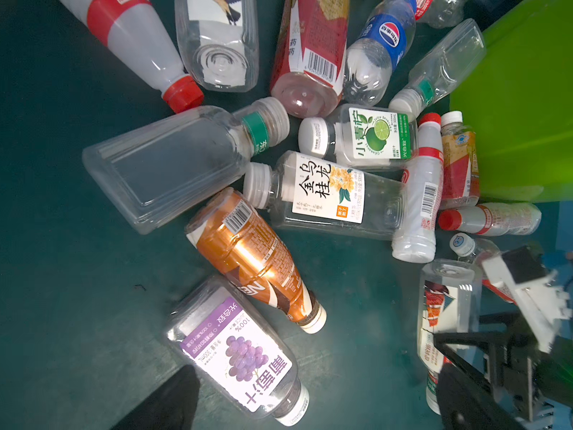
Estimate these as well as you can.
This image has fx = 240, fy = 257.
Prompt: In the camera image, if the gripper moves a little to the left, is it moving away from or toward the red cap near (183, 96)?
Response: Toward

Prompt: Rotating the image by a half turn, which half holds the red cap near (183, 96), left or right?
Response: Right

